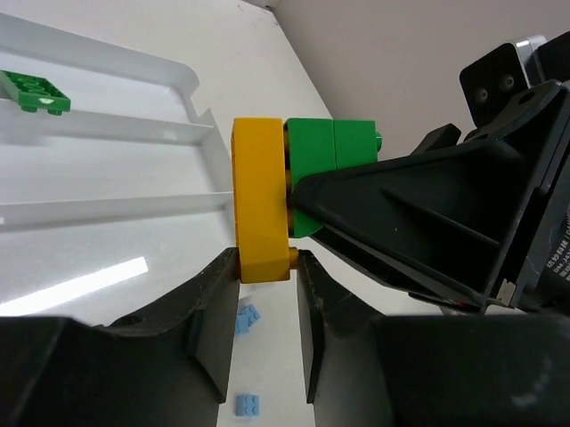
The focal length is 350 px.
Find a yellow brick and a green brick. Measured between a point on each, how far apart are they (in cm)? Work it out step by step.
Yellow brick: at (258, 144), depth ≈ 13.3 cm
Green brick: at (32, 92), depth ≈ 24.7 cm
Difference across the image ≈ 18.3 cm
Depth difference = 24.7 - 13.3 = 11.4 cm
Total distance = √(difference across the image² + depth difference²) = √(18.3² + 11.4²) = 21.6 cm
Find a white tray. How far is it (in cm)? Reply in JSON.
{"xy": [116, 189], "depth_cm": 30.0}
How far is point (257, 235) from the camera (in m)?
0.133
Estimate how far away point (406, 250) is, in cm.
13.8
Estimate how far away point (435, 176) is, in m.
0.141
